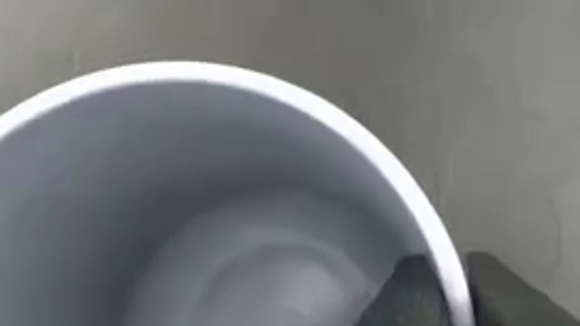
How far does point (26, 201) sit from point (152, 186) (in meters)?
0.024

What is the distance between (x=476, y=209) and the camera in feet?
0.578

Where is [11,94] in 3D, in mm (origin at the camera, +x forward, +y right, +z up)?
(218, -82, 20)

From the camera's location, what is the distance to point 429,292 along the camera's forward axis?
0.284 ft

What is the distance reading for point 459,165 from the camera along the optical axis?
18.0 centimetres

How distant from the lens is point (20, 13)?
0.738ft

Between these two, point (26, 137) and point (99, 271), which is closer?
point (26, 137)

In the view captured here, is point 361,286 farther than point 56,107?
Yes

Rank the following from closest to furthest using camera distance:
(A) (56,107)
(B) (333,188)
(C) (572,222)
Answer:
(A) (56,107)
(B) (333,188)
(C) (572,222)

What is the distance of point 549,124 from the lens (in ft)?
0.580

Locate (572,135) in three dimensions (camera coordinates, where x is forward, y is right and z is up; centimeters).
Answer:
(17.5, 7.5, 0.7)

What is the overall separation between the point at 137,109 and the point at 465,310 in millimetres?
57

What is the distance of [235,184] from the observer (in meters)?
0.141

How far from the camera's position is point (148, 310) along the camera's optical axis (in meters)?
0.153

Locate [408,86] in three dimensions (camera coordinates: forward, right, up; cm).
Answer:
(18.9, 3.3, 2.1)

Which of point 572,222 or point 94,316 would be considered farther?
point 572,222

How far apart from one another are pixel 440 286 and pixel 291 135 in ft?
0.116

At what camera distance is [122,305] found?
0.149 meters

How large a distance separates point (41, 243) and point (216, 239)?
0.132 ft

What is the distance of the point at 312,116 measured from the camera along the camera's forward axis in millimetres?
93

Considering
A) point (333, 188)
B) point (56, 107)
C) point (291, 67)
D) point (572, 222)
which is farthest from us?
point (291, 67)

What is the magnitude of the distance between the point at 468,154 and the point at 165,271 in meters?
0.083

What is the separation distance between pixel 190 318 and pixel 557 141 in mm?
102
